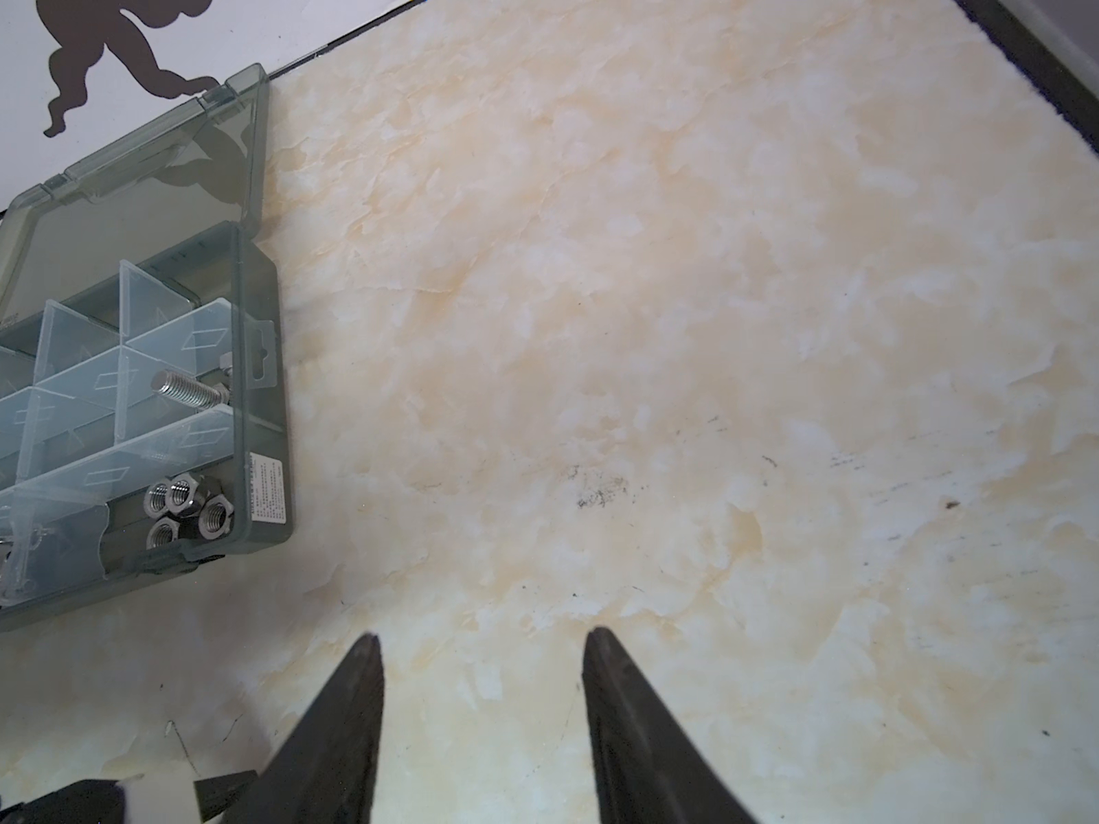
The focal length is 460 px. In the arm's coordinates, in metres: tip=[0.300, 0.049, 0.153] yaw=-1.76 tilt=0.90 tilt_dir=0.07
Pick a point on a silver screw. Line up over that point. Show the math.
Silver screw: at (172, 384)
Spot straight below the gripper: (570, 620)
Gap right in the picture: about -0.217 m
Gap up in the picture: about 0.120 m
Picture right, in the arm's axes = (cos(yaw), sin(yaw)) = (cos(-1.76), sin(-1.76)) = (-0.188, -0.982)
Picture up, in the arm's axes = (-sin(yaw), cos(yaw)) = (0.982, -0.188)
Move = gap right * picture right + gap up * picture up = -0.217 * (-0.188, -0.982) + 0.120 * (0.982, -0.188) = (0.159, 0.191) m
Target = tip + move = (0.300, 0.049) + (0.159, 0.191) = (0.459, 0.240) m
Distance to move = sqrt(0.159^2 + 0.191^2) = 0.249 m
Lined up before moving (within 0.02 m)? 0.249 >= 0.02, so no
